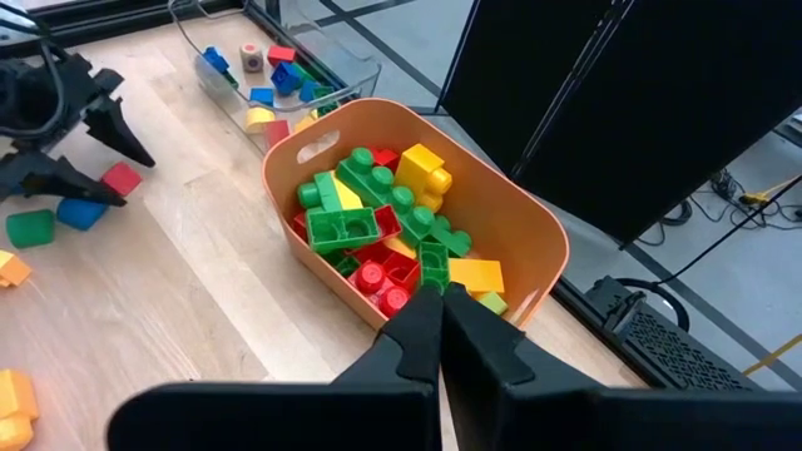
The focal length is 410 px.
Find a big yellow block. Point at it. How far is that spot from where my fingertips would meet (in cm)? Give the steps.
Where the fingertips would meet: at (441, 296), depth ~ 10.9 cm
Big yellow block: at (421, 174), depth ~ 43.9 cm
Ahead = object depth - fingertip depth = 43.9 - 10.9 = 33.0 cm
Right of the fingertips ~ 1.1 cm
Down from the fingertips ~ -7.5 cm
Distance = sqrt(ahead**2 + right**2 + down**2) = sqrt(33.0**2 + 1.1**2 + (-7.5)**2) = 33.9 cm
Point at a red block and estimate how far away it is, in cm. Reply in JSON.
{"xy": [120, 177], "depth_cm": 45.0}
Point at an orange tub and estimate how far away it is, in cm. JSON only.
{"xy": [489, 208], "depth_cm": 44.0}
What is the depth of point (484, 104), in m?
1.70
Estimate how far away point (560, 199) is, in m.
1.66
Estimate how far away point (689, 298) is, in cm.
160.1
